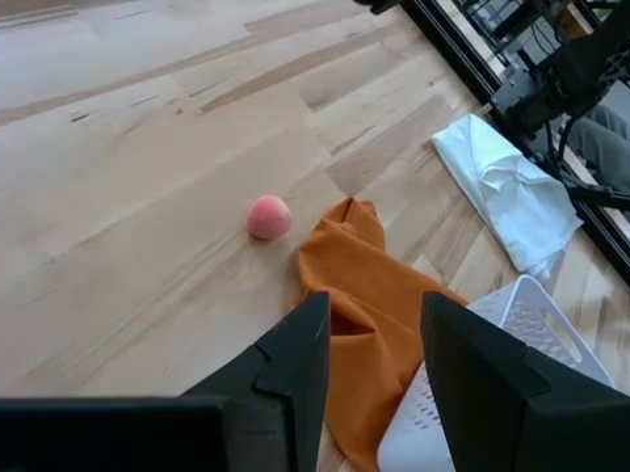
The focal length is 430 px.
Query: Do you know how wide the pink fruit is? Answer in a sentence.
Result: The span of the pink fruit from edge to edge is 3.4 cm.
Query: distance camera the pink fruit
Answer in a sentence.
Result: The distance between the lens and the pink fruit is 31.9 cm.
